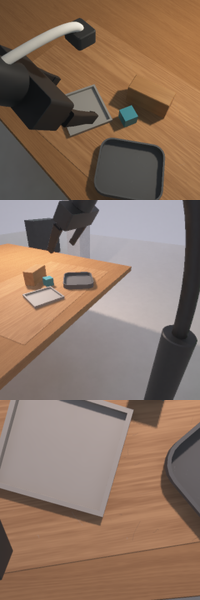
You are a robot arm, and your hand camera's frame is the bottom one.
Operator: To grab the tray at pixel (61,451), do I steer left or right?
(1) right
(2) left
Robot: 2
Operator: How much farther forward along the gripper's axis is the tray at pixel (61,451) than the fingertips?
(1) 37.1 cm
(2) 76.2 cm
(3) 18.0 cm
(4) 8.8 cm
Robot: 3
